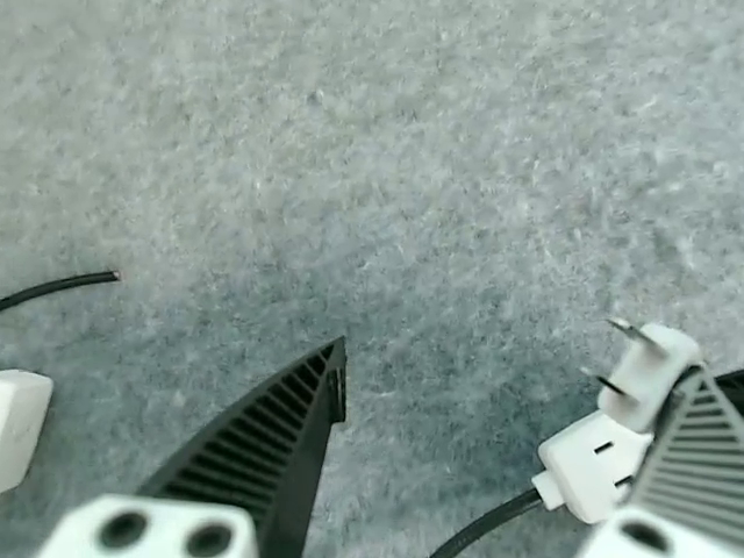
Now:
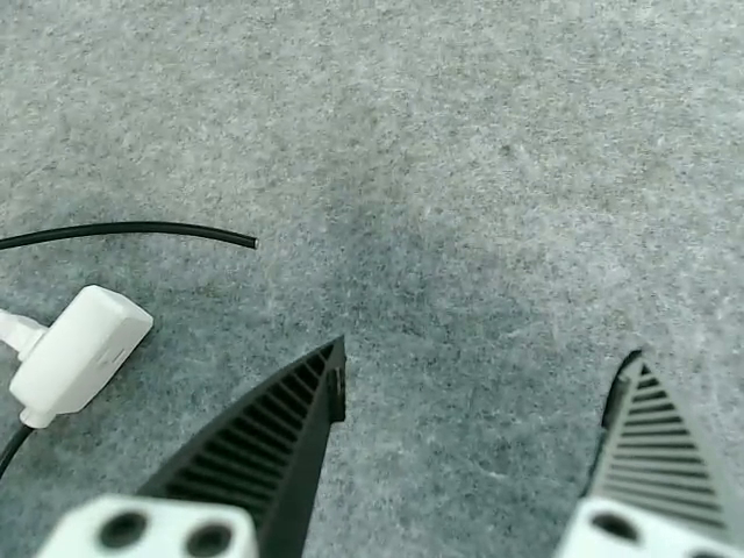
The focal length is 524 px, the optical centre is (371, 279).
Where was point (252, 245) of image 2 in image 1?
[115, 278]
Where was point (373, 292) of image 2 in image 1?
[237, 277]
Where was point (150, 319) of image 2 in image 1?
[48, 380]
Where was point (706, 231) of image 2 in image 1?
[507, 106]
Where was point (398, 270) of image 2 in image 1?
[252, 248]
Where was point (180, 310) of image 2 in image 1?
[74, 361]
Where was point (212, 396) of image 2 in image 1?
[128, 425]
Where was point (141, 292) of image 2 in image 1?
[34, 359]
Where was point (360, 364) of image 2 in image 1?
[246, 345]
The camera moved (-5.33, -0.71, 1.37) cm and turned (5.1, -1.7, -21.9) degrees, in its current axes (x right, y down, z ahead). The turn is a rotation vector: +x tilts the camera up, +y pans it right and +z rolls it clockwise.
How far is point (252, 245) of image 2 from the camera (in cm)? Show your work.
In image 1: (115, 278)
Lens distortion: small
With the camera's turn undone = (115, 278) rotated by (-5.1, 1.7, 21.9) degrees = (144, 232)
Shift in x = 144 - 252 = -108 px
Pixels from centre = 144 - 371 = -227 px
Depth = (focal length × move right - pixels from centre × move ahead) / shift = (524 × (-5.33) - (-227) × 1.37) / (-108) = (-2792.92 - (-310.99)) / (-108) = -2481.93 / (-108) = 23.0 cm
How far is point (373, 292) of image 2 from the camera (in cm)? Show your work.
In image 1: (237, 277)
Lens distortion: small
With the camera's turn undone = (237, 277) rotated by (-5.1, 1.7, 21.9) degrees = (255, 276)
Shift in x = 255 - 373 = -118 px
Pixels from centre = 255 - 371 = -116 px
Depth = (focal length × move right - pixels from centre × move ahead) / shift = (524 × (-5.33) - (-116) × 1.37) / (-118) = (-2792.92 - (-158.92)) / (-118) = -2634 / (-118) = 22.3 cm
